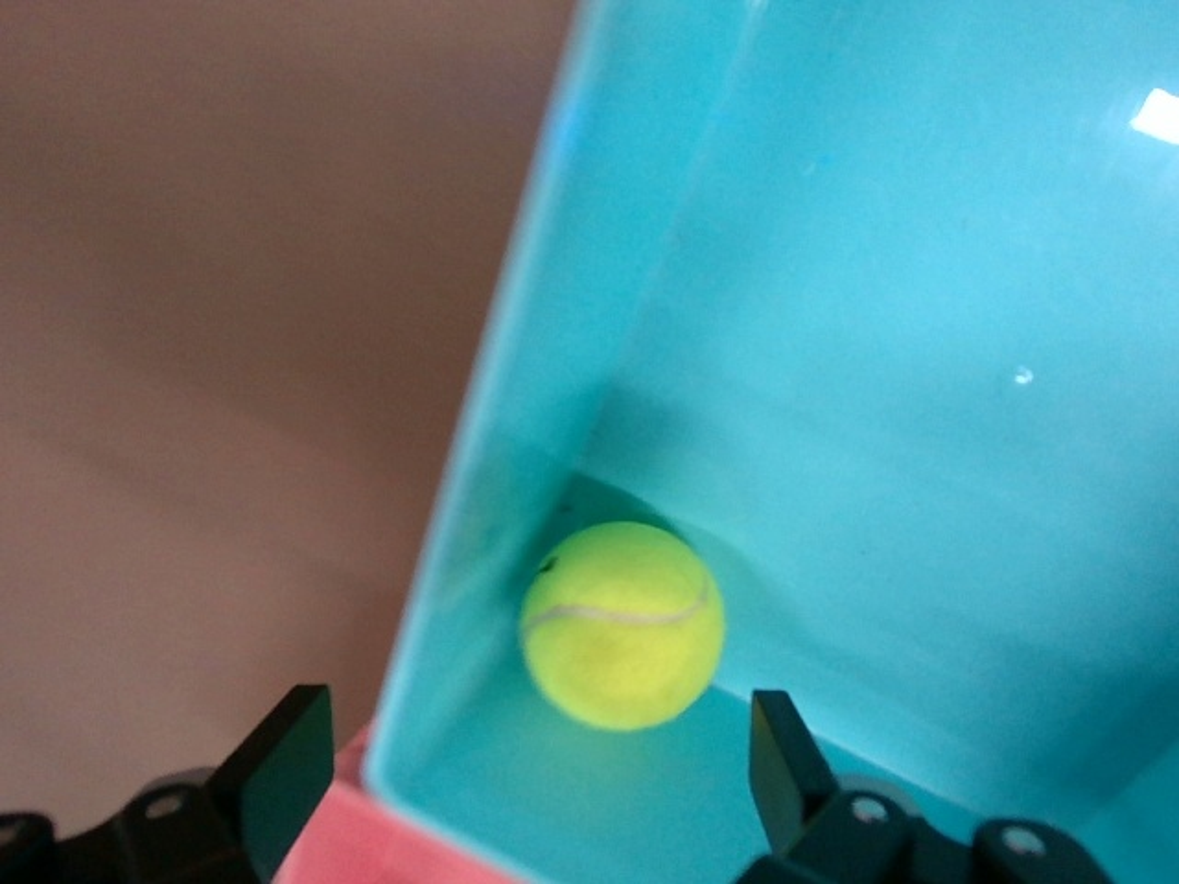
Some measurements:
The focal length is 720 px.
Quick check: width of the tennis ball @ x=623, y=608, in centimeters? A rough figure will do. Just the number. 7
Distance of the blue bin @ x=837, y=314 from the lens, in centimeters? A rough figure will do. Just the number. 23
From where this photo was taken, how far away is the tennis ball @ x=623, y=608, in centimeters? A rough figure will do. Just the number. 24
